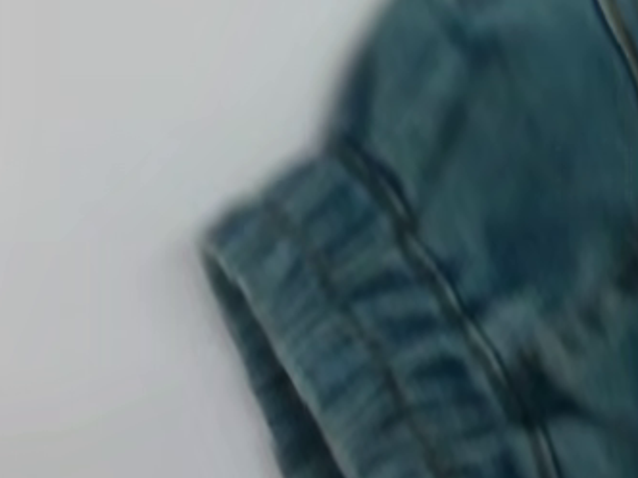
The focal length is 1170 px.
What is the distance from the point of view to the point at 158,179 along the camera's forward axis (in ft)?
0.919

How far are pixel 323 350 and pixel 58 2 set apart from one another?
0.382 feet

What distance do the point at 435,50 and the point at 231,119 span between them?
0.051m

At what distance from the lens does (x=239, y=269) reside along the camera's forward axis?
0.850 feet

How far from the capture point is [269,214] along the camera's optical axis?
0.261 metres

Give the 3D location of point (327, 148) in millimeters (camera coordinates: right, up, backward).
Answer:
(2, 21, -269)

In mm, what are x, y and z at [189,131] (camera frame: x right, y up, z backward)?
(-31, 26, -282)

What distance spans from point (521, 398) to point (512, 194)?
4.6 cm

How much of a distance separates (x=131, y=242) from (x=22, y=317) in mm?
30

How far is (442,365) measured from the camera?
9.72 inches

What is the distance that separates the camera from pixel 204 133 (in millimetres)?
281

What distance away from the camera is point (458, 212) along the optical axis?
258 millimetres

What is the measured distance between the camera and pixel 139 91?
28.8cm

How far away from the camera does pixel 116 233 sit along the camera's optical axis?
0.279m

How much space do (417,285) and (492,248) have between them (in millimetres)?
19

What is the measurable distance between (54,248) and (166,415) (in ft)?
0.161

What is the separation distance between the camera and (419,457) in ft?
0.784

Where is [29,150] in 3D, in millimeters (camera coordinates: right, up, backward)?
(-69, 21, -289)
